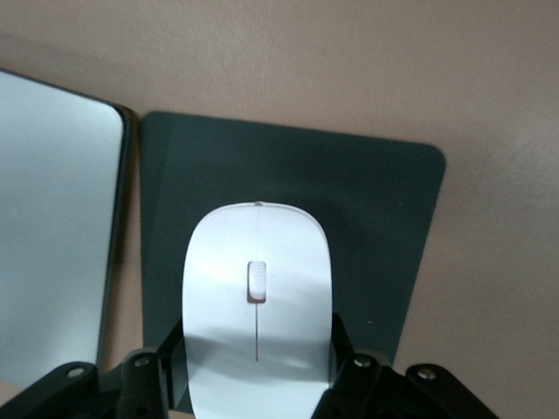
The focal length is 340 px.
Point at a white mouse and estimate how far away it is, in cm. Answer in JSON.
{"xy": [257, 279], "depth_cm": 12.8}
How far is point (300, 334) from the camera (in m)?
0.131
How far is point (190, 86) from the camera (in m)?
0.171
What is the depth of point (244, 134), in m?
0.175
